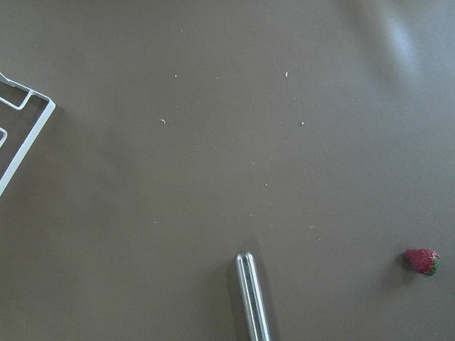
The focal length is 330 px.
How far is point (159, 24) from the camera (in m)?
0.435
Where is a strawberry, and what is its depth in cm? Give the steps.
Position in the image: (424, 259)
Endpoints: (422, 249), (422, 273)
Size in the image = 273 - 249 = 24 px
Physical size: about 2.8 cm
Depth = focal length * physical size / size in the image = 330 * 2.8 / 24 = 38.5 cm
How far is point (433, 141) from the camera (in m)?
0.447
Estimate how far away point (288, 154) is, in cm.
41.6
